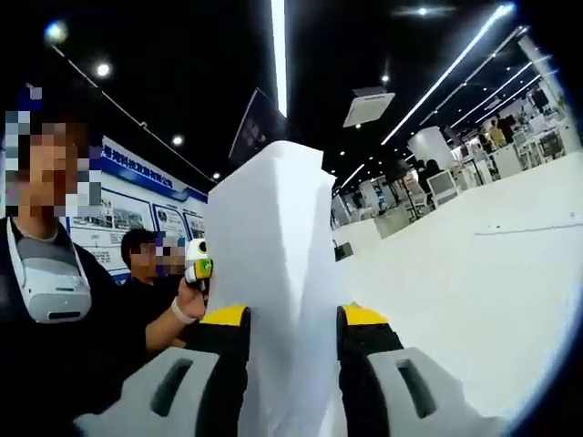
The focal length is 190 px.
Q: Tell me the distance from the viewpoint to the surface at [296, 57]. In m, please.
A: I'd estimate 1.77 m.
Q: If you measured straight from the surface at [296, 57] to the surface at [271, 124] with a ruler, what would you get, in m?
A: roughly 1.90 m
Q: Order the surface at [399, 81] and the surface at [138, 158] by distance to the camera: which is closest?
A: The closer one is the surface at [138, 158].
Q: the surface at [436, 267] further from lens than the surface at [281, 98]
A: no
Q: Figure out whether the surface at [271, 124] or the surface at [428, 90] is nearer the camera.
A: The surface at [271, 124], I think.
